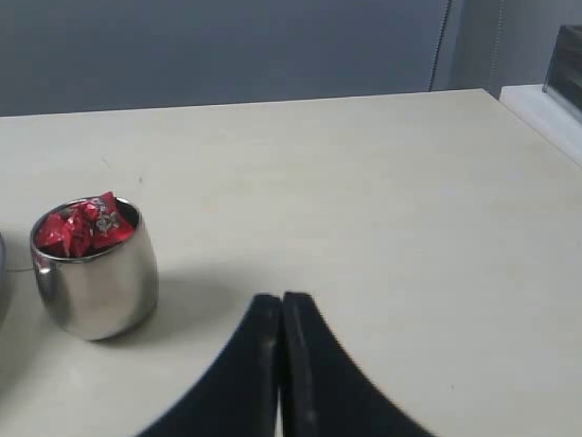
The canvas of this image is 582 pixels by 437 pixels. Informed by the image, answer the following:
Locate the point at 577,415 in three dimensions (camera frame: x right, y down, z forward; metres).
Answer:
(0.165, 0.113, 0.314)

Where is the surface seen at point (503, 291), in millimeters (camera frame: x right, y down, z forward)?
(157, 53, 395)

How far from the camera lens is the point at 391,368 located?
339mm

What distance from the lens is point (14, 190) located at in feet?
1.65

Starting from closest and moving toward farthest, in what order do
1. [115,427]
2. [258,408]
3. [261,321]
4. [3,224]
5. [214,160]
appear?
[258,408]
[261,321]
[115,427]
[3,224]
[214,160]

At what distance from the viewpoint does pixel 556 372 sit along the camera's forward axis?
13.27 inches

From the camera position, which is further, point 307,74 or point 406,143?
point 307,74

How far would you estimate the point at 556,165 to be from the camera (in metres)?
0.54

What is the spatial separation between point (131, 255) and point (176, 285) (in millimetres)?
75

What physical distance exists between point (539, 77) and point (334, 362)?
0.92 meters

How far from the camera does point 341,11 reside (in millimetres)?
910

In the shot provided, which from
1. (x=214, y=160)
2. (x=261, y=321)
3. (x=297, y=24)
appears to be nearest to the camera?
(x=261, y=321)

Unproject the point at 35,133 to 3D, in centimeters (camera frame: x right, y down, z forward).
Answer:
(-29.7, -9.9, 60.4)

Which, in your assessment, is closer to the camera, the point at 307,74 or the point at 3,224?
the point at 3,224

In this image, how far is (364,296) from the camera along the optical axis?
389 mm

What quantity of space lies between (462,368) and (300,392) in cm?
28.9

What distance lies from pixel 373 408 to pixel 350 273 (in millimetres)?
337

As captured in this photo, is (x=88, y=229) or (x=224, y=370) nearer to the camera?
(x=224, y=370)

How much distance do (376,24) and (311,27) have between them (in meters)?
0.12

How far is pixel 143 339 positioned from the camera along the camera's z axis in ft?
1.17

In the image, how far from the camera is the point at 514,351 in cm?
35.0

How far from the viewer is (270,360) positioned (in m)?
0.09

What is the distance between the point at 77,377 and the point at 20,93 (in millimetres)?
711
